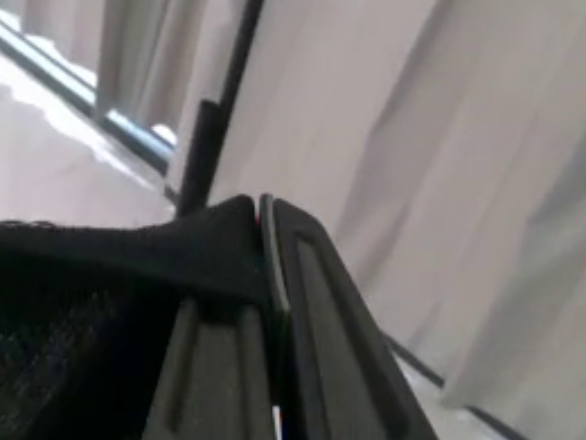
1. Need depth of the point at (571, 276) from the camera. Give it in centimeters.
approximately 156.2 cm
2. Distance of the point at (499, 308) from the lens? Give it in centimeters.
approximately 163.8 cm
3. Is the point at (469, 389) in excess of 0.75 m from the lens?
yes
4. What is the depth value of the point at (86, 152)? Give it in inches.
approximately 85.8 in
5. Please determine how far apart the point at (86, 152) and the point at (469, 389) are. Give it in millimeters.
approximately 1274 mm
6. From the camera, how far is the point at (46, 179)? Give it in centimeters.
approximately 200.8 cm
